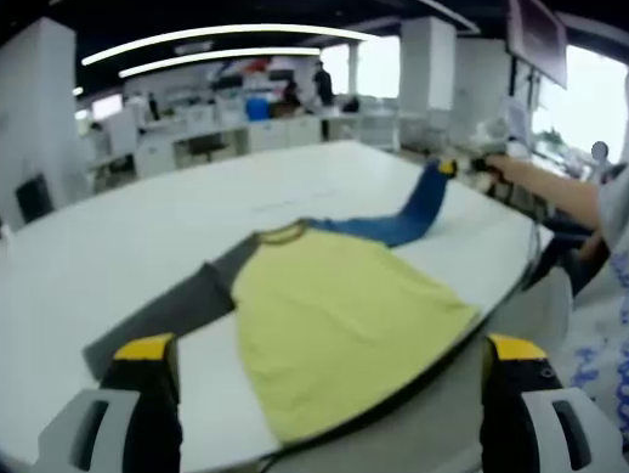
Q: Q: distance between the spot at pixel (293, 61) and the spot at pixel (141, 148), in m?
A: 5.653 m
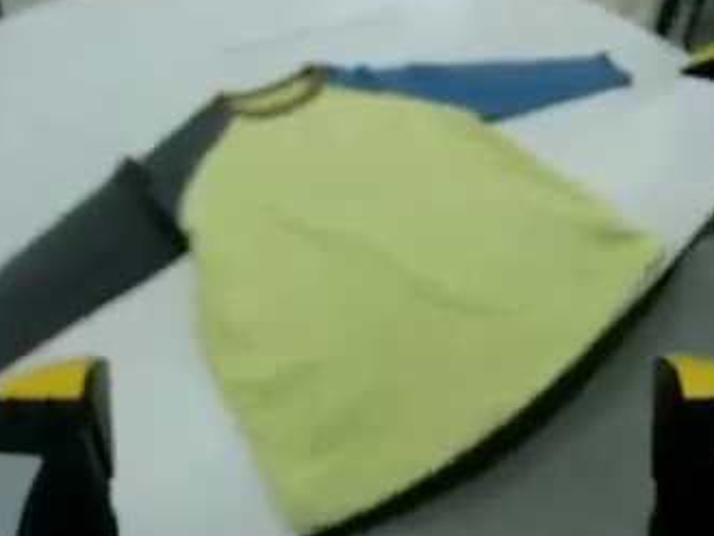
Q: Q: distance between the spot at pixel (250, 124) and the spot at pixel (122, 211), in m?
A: 0.169 m
